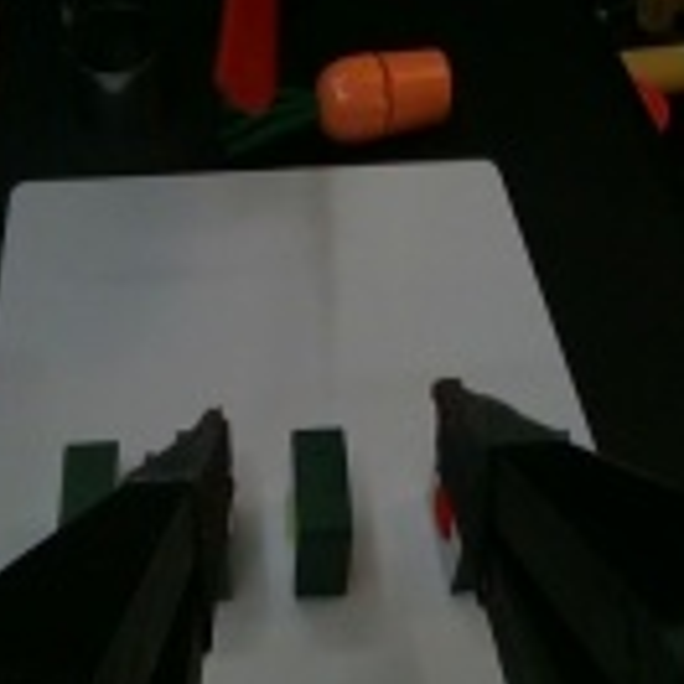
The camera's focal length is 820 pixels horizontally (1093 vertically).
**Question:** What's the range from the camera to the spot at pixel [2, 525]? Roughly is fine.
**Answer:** ~31cm.

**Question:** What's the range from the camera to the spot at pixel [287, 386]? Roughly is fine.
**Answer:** ~36cm.

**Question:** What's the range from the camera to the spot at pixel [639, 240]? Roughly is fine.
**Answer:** ~42cm.

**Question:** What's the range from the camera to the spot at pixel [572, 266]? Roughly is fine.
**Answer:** ~41cm.

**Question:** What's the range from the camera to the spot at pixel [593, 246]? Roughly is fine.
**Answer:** ~42cm.

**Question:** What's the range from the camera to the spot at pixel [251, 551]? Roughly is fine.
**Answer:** ~32cm.

